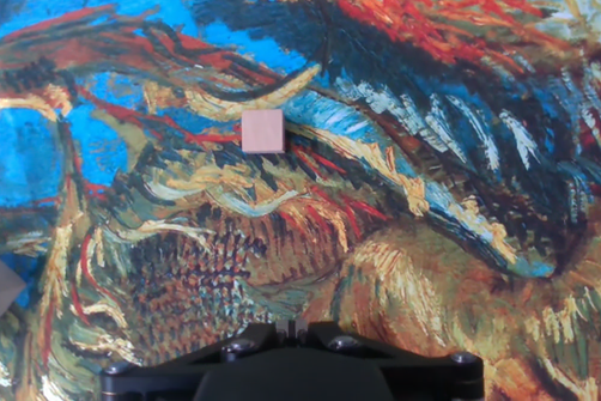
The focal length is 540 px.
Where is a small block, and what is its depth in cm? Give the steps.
Location: (262, 121)
Opposite edges: (242, 131), (284, 131)
Span in pixels = 284 - 242 = 42 px
Physical span ≈ 3.0 cm
Distance = focal length · physical span / span in pixels = 540 · 3.0 / 42 = 38.6 cm
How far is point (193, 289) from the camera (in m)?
0.41
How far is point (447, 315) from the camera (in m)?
0.41
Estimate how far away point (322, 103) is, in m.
0.41
